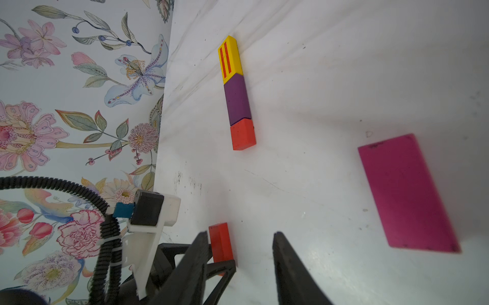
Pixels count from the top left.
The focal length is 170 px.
- Which one are the fingertips closer to: the small red block at (243, 138) or the magenta block at (415, 220)?
= magenta block
- Along the gripper's pointing direction, would the matt purple block at (235, 88) lie beyond a 8.5 inches advance?
= No
- Please state the horizontal and vertical adjustment that aligns the gripper's axis with the matt purple block at (235, 88). Use inches. Just the number. Count right and down as positive.
= [-0.3, -2.1]
- Tell me the gap between the fingertips and the yellow block at (230, 60). Use inches. Just the number.
= 8.2
